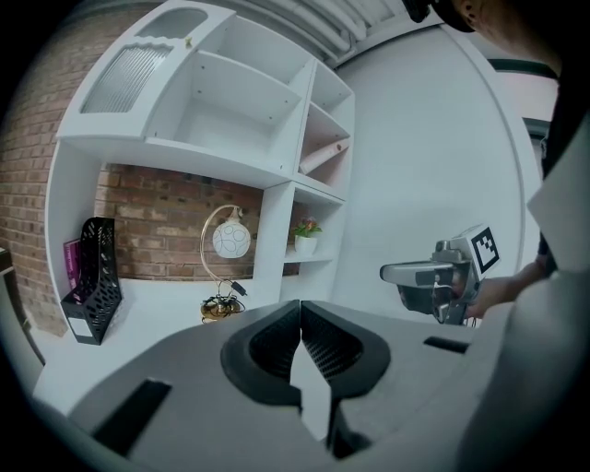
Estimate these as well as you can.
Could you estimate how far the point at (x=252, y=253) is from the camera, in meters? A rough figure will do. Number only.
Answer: 0.68
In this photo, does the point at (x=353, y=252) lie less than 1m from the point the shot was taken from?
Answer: Yes
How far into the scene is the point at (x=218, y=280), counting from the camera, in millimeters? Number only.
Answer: 555
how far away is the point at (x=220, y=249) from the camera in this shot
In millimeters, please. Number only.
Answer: 418
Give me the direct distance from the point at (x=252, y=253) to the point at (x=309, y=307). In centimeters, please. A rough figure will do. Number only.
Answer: 64
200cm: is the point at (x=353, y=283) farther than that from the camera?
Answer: No
